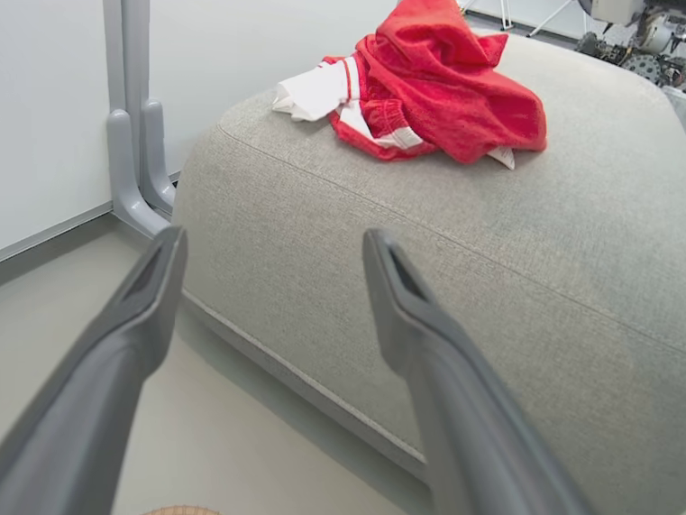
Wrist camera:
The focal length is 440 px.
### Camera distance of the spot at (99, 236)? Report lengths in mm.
About 706 mm

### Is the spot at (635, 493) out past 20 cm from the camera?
Yep

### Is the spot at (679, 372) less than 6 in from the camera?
Nope

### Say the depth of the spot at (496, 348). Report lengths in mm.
About 371 mm

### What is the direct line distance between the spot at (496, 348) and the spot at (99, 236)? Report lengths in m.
About 0.642 m

